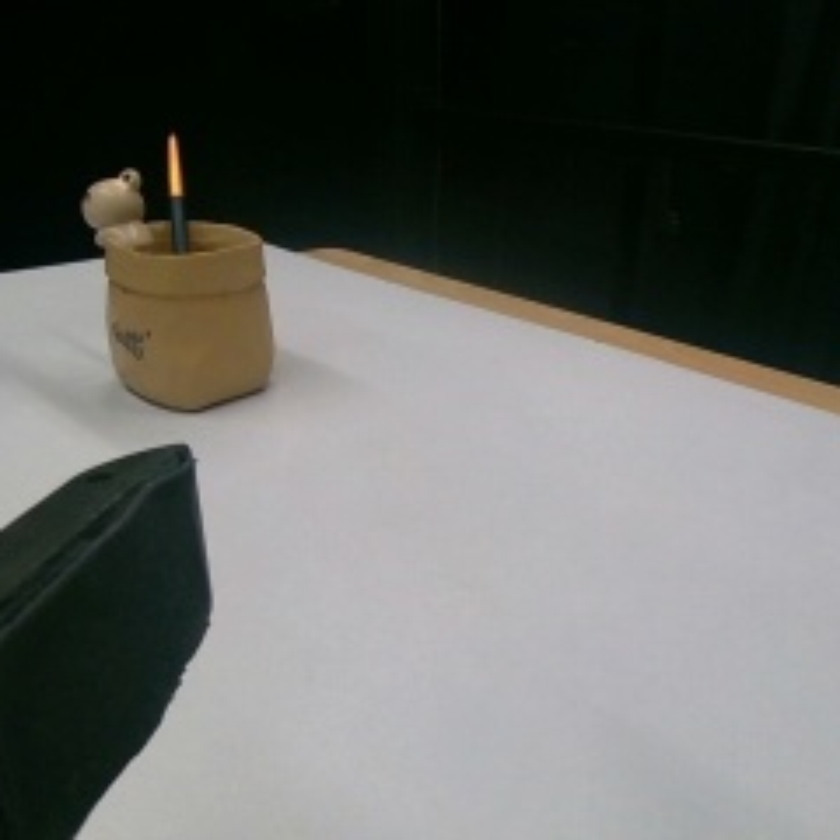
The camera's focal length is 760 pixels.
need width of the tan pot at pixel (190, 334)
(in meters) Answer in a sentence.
The estimated width of the tan pot at pixel (190, 334) is 0.073 meters.
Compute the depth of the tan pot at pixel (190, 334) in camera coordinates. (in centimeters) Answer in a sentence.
In camera coordinates, the tan pot at pixel (190, 334) has a depth of 35.6 centimeters.
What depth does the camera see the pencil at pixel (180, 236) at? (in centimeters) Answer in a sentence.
The pencil at pixel (180, 236) lies at roughly 38.1 centimeters from the camera.
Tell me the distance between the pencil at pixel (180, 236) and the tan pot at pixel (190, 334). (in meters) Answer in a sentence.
In the real scene, the pencil at pixel (180, 236) and the tan pot at pixel (190, 334) are separated by 0.059 meters, point to point.
